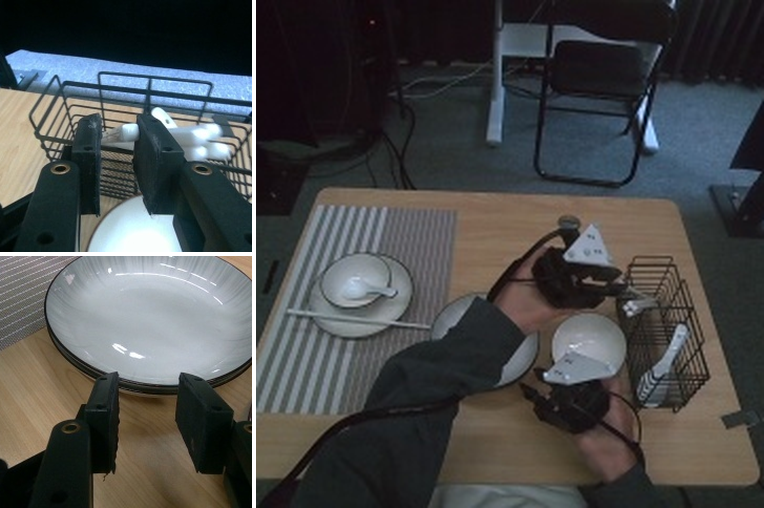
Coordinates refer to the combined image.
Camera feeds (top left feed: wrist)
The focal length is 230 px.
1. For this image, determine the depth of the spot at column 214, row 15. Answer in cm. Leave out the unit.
97.4
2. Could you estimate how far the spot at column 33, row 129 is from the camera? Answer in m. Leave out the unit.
0.377
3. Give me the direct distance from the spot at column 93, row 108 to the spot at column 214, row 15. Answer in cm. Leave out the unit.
82.3
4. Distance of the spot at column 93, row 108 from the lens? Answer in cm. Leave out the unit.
39.8
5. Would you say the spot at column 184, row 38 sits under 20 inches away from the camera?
No.
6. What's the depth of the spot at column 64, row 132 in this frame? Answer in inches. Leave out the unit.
14.7
